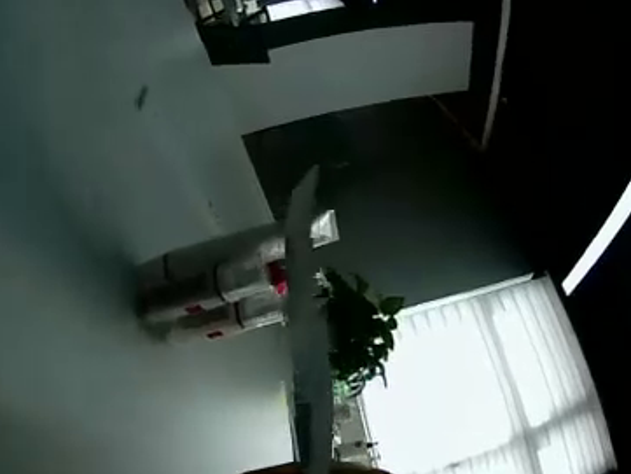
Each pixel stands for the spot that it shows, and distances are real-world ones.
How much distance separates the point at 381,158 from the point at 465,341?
1.857 meters

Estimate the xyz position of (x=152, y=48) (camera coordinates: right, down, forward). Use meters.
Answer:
(-0.246, -0.303, 0.481)

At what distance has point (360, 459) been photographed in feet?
4.722

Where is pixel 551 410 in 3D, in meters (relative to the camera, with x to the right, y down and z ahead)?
(1.727, 1.172, 2.045)

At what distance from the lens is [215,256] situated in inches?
11.62

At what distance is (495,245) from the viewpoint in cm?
282.0

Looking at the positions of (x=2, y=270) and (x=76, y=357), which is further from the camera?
(x=76, y=357)

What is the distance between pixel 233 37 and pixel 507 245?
2.567 metres

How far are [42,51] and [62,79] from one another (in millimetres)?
34

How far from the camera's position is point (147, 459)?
0.221 meters

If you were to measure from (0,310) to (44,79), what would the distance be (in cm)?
18.4

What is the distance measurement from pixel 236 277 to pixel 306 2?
5.962 meters

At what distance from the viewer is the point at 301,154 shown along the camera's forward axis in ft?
11.568

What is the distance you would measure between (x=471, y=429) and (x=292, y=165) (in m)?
2.702

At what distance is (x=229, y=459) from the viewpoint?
36.9 cm

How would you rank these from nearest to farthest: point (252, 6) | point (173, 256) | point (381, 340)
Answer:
point (173, 256)
point (381, 340)
point (252, 6)

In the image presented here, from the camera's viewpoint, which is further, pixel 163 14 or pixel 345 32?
pixel 345 32

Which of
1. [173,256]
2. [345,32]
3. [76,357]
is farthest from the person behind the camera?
[345,32]

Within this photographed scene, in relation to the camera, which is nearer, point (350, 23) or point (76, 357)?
point (76, 357)

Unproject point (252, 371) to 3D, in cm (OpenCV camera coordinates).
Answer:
(-10.6, 22.3, 58.3)

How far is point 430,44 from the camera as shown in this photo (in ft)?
8.559

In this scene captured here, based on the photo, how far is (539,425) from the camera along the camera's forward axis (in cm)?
199.9

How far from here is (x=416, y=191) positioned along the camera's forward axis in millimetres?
3196
